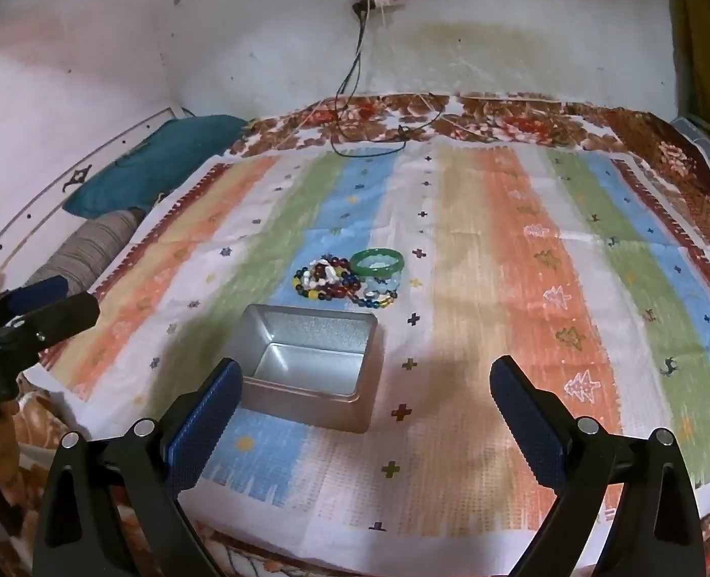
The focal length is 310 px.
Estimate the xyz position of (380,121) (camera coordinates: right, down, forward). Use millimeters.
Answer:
(74, -525, 881)

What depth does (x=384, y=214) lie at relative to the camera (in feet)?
1.721

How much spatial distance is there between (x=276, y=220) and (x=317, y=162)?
0.855 feet

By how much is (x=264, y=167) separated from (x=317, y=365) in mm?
662

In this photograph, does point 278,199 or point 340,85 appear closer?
point 278,199

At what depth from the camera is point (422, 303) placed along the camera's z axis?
366 mm

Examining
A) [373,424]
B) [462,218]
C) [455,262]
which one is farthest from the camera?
[462,218]

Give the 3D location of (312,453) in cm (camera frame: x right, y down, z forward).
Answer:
(-4.0, 14.9, 25.3)

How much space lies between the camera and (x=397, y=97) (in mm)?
905

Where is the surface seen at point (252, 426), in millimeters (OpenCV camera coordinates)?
(-104, 139, 281)

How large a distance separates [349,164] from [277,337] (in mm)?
501

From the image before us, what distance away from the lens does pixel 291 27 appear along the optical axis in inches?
31.45

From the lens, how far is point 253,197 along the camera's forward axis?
669 millimetres

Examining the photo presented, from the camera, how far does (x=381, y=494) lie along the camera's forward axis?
21.2cm

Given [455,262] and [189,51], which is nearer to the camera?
[455,262]

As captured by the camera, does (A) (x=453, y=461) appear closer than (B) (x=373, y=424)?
Yes

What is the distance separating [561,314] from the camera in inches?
12.42

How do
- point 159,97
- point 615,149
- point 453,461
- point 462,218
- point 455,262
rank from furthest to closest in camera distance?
point 159,97, point 615,149, point 462,218, point 455,262, point 453,461

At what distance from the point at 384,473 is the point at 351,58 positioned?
112.8cm

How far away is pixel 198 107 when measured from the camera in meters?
1.089

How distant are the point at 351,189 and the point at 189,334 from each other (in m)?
0.416

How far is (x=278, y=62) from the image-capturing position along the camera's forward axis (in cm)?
91.0

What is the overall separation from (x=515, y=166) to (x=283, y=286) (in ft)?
1.839
